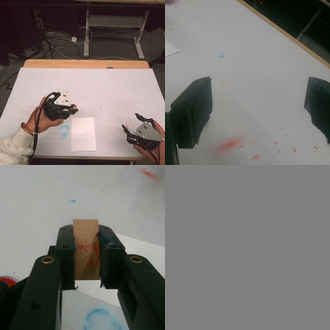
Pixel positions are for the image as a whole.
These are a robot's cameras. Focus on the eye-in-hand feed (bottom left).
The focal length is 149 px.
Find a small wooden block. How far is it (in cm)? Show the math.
Pixel: (86, 228)
Edges: (85, 219), (87, 279)
Apparent size = √((87 - 85)² + (279 - 219)²) = 60 px
Real size ≈ 4.1 cm
Depth = focal length × real size / apparent size = 149 × 4.1 / 60 = 10.2 cm
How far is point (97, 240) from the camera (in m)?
0.101
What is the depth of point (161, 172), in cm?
27.2
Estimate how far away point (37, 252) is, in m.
0.234
